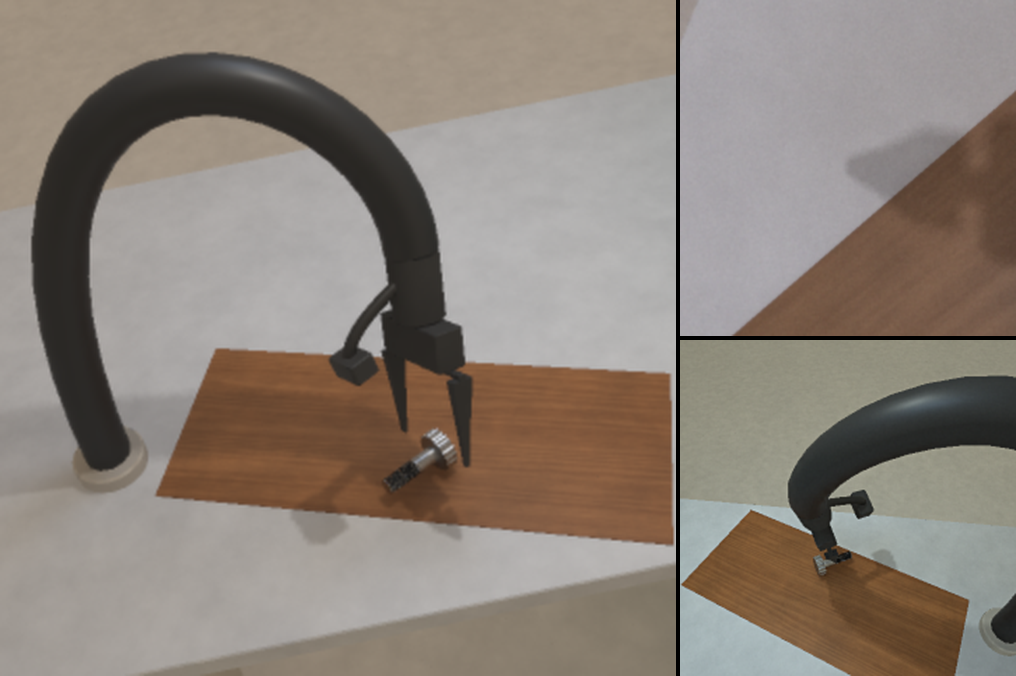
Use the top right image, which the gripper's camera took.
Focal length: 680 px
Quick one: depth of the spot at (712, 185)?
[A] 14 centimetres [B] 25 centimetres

B

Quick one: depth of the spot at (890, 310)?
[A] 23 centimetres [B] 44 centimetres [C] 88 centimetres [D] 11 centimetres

A

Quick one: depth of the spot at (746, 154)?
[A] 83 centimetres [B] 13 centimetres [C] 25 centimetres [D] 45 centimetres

C

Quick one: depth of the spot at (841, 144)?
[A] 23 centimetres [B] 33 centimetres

A

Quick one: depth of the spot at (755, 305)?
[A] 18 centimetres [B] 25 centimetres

B

